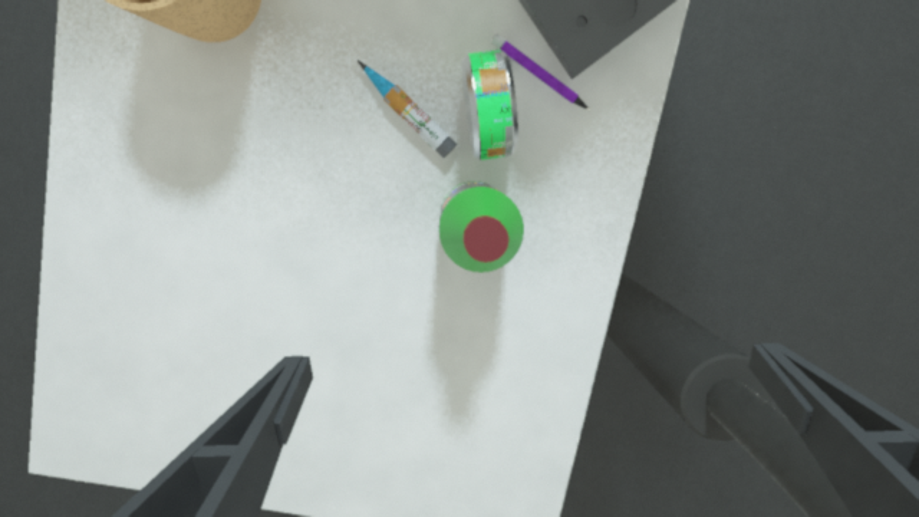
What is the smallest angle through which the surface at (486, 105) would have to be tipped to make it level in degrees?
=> 3
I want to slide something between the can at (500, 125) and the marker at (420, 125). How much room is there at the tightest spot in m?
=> 0.012
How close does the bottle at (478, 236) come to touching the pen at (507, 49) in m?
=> 0.100
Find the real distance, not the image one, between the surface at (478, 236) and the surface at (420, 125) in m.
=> 0.161
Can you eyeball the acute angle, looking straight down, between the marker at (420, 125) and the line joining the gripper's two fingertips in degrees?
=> 46
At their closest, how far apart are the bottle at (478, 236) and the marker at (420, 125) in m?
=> 0.027
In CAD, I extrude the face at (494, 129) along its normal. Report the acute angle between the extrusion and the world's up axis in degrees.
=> 29
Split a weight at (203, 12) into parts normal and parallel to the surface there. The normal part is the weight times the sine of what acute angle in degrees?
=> 0
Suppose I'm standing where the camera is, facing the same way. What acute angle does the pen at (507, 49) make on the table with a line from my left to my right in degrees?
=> 35
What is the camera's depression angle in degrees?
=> 79
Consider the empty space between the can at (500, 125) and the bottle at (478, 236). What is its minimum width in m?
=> 0.019
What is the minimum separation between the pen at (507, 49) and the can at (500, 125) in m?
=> 0.018
